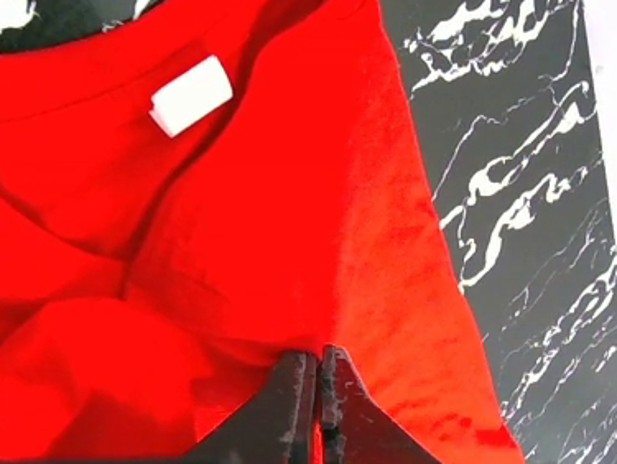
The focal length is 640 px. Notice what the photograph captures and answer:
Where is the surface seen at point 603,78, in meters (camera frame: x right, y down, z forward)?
(0.169, -0.088, 0.369)

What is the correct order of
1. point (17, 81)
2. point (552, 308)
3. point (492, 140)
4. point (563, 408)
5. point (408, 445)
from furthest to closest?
point (563, 408), point (552, 308), point (492, 140), point (17, 81), point (408, 445)

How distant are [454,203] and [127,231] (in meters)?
0.179

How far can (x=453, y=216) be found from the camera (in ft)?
1.096

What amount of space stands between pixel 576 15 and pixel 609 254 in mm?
187

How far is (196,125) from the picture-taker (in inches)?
8.73

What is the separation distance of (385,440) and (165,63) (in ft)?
0.530

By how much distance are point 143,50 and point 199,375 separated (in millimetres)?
104

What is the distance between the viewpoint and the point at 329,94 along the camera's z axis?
0.221 metres

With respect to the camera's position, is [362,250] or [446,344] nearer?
[362,250]

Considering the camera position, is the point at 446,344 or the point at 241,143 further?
the point at 446,344

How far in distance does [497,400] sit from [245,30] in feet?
1.021

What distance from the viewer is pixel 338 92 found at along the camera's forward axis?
0.730ft

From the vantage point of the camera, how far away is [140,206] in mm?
218

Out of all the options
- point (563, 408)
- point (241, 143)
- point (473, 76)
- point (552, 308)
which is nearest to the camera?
point (241, 143)

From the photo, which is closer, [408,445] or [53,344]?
[408,445]

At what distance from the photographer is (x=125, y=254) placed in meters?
0.218

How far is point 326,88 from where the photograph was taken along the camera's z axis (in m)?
0.221

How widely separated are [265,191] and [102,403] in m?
0.083

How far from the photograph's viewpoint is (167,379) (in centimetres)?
20.0

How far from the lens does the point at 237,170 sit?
0.685 feet

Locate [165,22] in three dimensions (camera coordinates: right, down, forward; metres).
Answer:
(-0.045, -0.066, 0.210)

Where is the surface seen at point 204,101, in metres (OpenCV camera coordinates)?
(-0.034, -0.043, 0.217)
